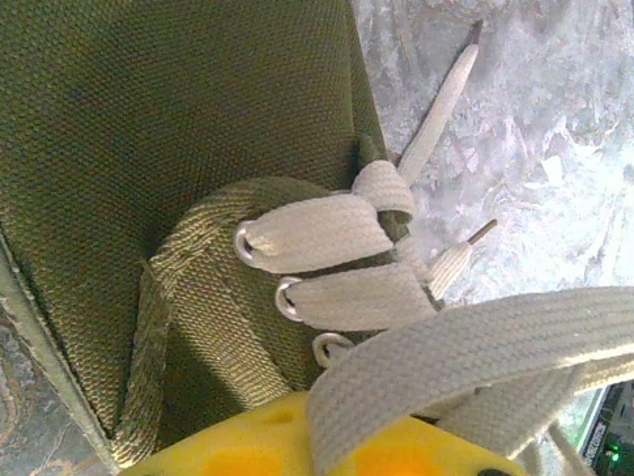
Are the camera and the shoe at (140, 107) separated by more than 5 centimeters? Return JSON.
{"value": true}
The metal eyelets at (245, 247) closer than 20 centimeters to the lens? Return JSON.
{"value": true}
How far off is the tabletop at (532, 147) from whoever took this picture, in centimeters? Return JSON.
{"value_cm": 30.3}
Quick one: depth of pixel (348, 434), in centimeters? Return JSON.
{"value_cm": 7.1}
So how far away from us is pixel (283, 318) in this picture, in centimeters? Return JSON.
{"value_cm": 9.5}
